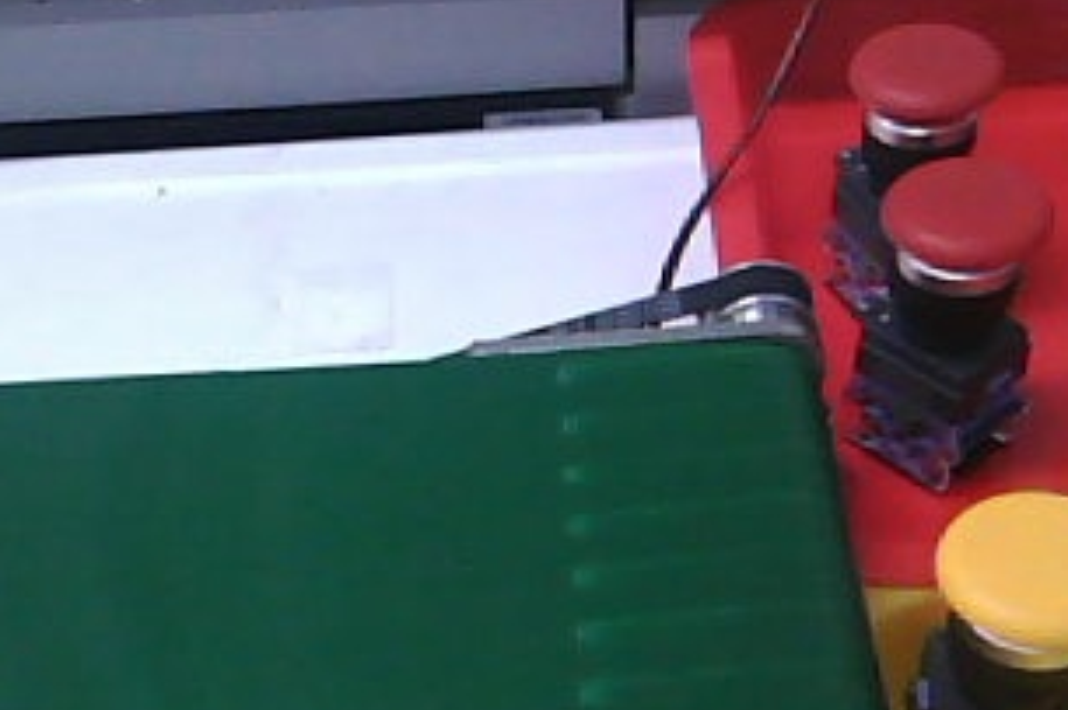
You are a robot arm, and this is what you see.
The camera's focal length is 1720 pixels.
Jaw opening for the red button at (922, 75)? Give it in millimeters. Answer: Around 37 millimetres, I'd say.
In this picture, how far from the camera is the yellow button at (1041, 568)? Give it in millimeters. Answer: It's roughly 323 millimetres from the lens.
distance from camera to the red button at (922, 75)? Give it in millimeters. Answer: Looks like 431 millimetres.
